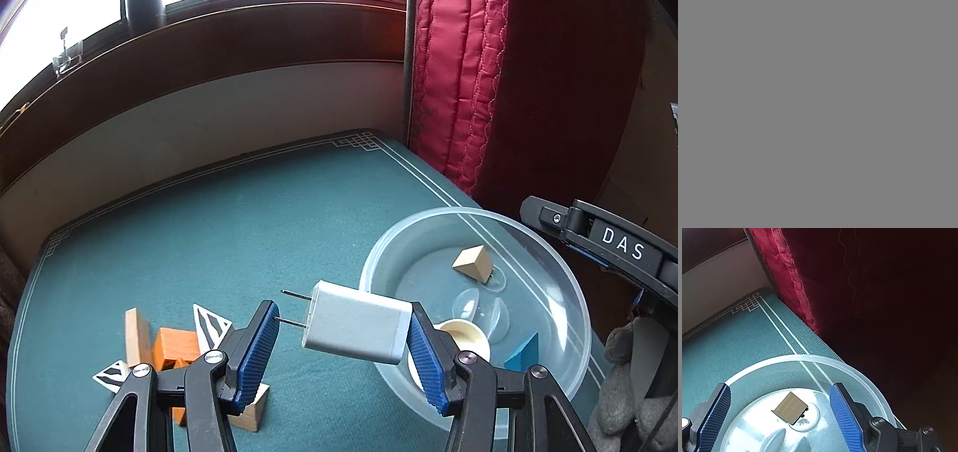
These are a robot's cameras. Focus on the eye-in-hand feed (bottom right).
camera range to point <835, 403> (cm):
11.0
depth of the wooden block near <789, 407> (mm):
196
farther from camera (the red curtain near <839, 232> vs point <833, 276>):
point <833, 276>
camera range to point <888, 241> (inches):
9.8
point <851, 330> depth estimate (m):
0.315
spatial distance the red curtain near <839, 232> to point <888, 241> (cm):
9.3
